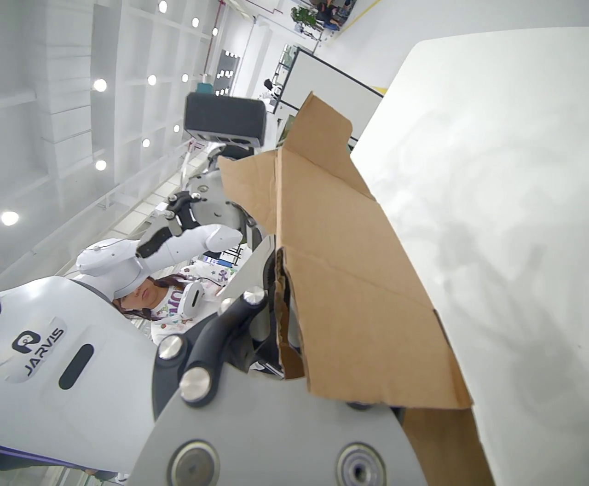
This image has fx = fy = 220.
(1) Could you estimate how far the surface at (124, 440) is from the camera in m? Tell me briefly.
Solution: Roughly 0.32 meters from the viewpoint.
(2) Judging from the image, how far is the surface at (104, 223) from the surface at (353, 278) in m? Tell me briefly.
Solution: Around 6.31 meters.
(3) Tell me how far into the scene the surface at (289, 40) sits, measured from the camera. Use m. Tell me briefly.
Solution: Its depth is about 5.05 meters.
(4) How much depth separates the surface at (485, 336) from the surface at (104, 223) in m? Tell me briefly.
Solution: Depth difference is 4.58 meters.
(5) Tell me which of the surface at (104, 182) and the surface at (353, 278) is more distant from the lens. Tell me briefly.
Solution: The surface at (104, 182), I'd say.
